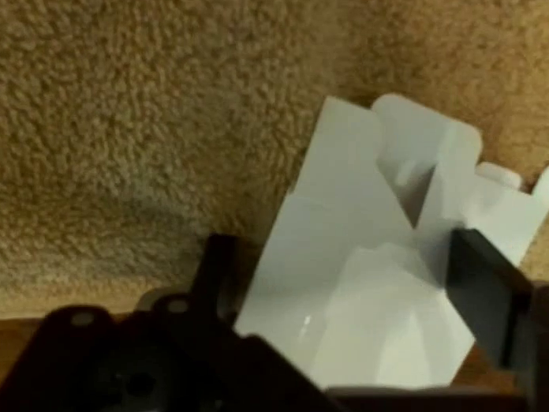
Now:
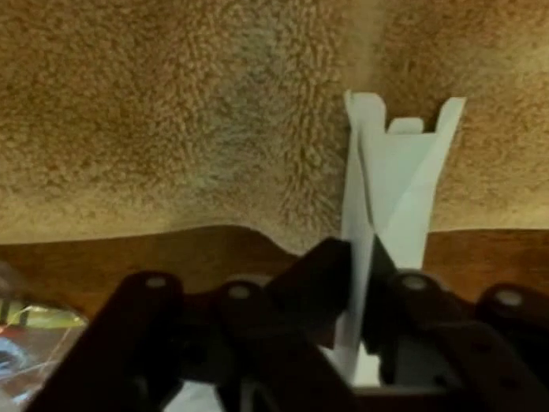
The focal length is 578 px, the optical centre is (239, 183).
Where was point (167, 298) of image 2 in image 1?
on the gripper
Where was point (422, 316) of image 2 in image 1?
on the gripper
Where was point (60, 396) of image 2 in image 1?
on the gripper
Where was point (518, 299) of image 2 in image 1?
on the gripper
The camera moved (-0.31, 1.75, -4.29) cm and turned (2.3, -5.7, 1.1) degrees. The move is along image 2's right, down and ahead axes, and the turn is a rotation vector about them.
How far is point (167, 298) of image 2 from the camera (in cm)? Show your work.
Match in image 1: it moves with the camera, so can't triangulate
Depth by eye ≈ 11.8 cm
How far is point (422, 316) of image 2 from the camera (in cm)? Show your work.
Match in image 1: it moves with the camera, so can't triangulate
Depth by eye ≈ 11.4 cm
